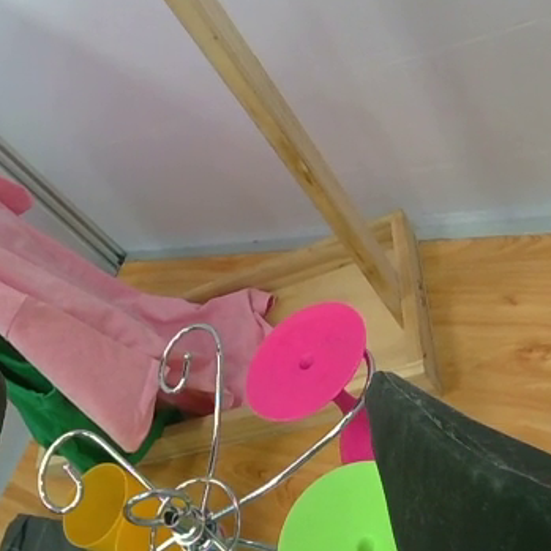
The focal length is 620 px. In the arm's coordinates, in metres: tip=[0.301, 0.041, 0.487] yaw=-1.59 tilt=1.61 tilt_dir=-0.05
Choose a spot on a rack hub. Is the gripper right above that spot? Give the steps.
Rack hub: at (187, 523)
Where the gripper would land: below the picture
Offset right in the picture ≈ -0.102 m
Offset up in the picture ≈ 0.045 m
Picture right, in the arm's axes = (cos(yaw), sin(yaw)) = (cos(-1.59), sin(-1.59)) = (-0.019, -1.000)
Picture up, in the arm's axes = (-sin(yaw), cos(yaw)) = (1.000, -0.019)
Move = offset right · picture right + offset up · picture up = -0.102 · (-0.019, -1.000) + 0.045 · (1.000, -0.019) = (0.047, 0.101) m
New position = tip + move = (0.301, 0.041) + (0.047, 0.101) = (0.348, 0.142) m
Distance to move = √(0.047² + 0.101²) = 0.111 m
Lined up (within 0.02 m)? 0.111 ≥ 0.02, so no
